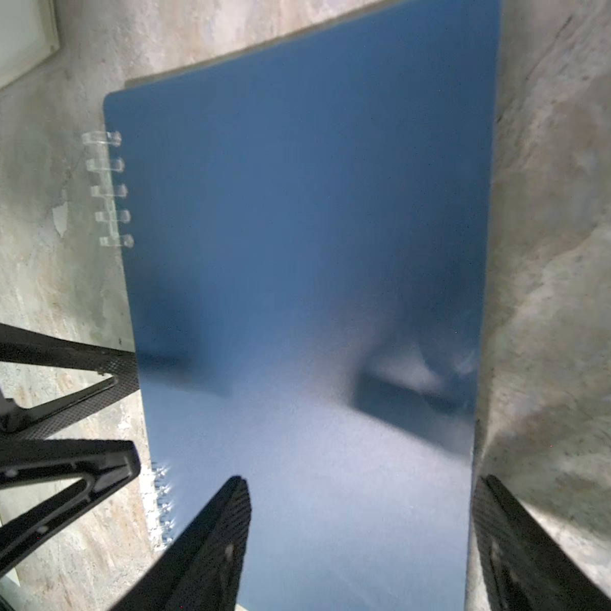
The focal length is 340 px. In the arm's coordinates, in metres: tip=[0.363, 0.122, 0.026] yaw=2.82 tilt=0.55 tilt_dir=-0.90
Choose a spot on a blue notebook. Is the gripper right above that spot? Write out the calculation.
Blue notebook: pixel (307, 156)
Where the gripper would land: (389, 449)
Offset right in the picture ≈ -0.027 m
Offset up in the picture ≈ 0.090 m
Picture right, in the arm's axes = (cos(yaw), sin(yaw)) = (cos(2.82), sin(2.82)) = (-0.949, 0.316)
Picture up, in the arm's axes = (-sin(yaw), cos(yaw)) = (-0.316, -0.949)
Move = offset right × picture right + offset up × picture up = -0.027 × (-0.949, 0.316) + 0.090 × (-0.316, -0.949) = (-0.003, -0.094) m
Target = tip + move = (0.363, 0.122) + (-0.003, -0.094) = (0.360, 0.028) m
Length of the move = √((-0.003)² + (-0.094)²) = 0.094 m
Lined up (within 0.02 m)? 0.094 ≥ 0.02, so no
